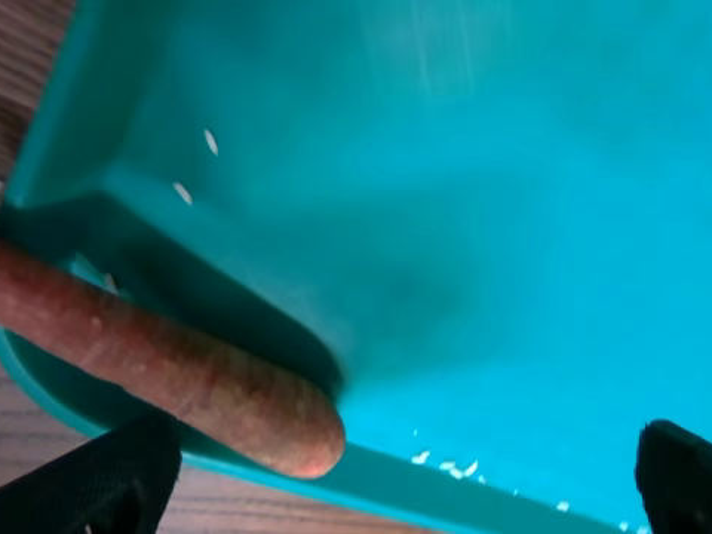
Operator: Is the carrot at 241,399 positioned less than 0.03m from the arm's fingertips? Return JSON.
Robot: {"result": false}
